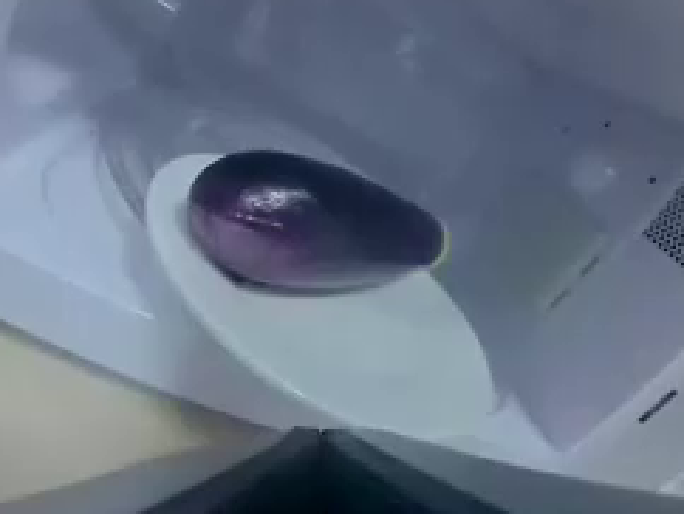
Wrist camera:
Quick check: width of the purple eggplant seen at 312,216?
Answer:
0.046 meters
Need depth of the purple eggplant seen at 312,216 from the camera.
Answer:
0.141 meters
